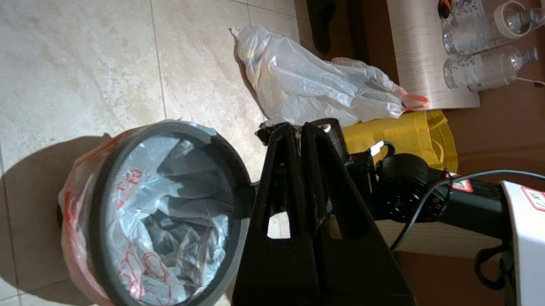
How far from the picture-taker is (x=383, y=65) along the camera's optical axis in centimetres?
124.4

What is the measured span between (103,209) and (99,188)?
24 millimetres

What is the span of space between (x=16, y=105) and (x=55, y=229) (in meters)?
0.228

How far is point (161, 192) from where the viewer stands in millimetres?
529

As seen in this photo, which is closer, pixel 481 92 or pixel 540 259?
pixel 540 259

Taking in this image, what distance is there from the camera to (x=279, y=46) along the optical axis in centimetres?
90.1

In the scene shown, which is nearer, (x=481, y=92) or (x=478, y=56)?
(x=478, y=56)

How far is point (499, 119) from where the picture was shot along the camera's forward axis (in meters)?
1.049

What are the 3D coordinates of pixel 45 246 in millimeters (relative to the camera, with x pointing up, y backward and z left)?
(-162, -586, 394)

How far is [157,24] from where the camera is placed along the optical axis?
791mm

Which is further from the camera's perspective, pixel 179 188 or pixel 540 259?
pixel 179 188

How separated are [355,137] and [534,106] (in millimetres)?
525

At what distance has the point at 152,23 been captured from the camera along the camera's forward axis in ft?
2.569

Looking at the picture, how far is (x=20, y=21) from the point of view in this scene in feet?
1.985

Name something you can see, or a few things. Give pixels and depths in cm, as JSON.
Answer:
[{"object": "yellow bag", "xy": [404, 133], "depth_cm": 86.9}]

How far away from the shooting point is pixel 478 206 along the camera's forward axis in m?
0.345

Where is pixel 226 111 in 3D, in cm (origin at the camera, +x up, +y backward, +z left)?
(10.6, -88.9, 11.9)

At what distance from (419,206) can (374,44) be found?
3.540 ft
